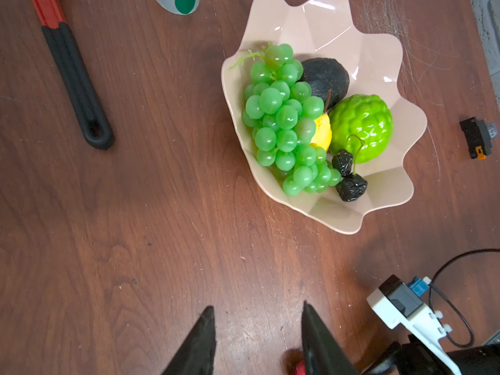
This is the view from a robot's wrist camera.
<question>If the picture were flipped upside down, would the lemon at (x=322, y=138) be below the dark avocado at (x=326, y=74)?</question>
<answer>no</answer>
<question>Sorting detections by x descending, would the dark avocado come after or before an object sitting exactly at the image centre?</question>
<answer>before</answer>
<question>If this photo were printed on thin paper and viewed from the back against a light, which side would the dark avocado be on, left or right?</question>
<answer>left</answer>
